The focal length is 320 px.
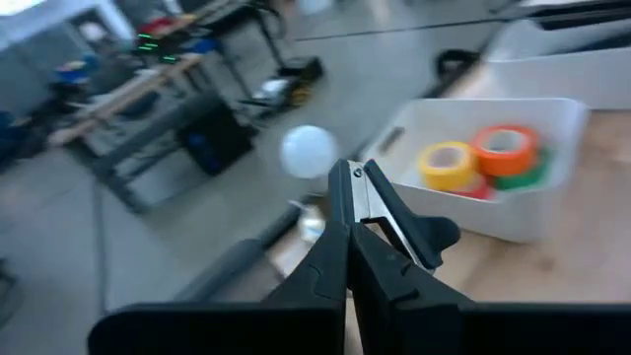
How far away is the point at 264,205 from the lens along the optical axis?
1876mm

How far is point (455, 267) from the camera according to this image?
1.136ft

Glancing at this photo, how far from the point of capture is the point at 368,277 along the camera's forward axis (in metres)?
0.075

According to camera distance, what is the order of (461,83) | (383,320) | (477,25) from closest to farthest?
(383,320) < (461,83) < (477,25)

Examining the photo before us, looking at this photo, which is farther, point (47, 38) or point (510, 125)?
point (47, 38)

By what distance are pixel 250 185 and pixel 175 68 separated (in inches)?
34.15

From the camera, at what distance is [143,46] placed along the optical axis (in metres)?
2.360

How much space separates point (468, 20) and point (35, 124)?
178.42 inches

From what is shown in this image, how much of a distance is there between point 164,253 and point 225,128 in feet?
3.047

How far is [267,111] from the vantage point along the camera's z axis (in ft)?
9.438

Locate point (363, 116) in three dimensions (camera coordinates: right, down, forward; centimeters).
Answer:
(31.4, -44.5, 223.7)

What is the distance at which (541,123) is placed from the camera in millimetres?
382

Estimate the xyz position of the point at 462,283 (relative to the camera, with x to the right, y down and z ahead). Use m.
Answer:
(0.150, 0.107, 0.329)

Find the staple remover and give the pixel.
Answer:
(398, 217)

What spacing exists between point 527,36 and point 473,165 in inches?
10.81

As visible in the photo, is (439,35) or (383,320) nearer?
(383,320)

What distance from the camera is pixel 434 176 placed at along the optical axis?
0.385 meters

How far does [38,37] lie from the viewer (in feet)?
10.251
